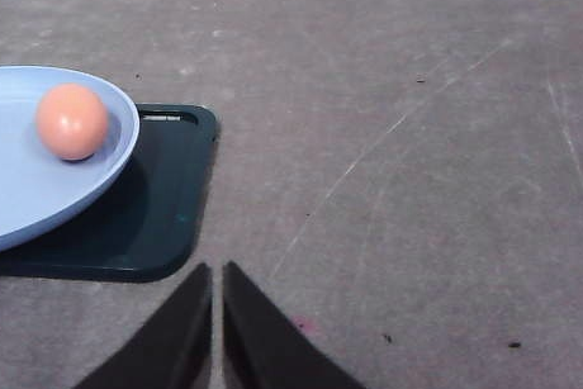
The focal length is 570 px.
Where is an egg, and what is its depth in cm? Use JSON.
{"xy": [70, 114], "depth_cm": 33.8}
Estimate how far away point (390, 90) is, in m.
0.443
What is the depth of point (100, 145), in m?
0.345
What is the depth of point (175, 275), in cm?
28.7
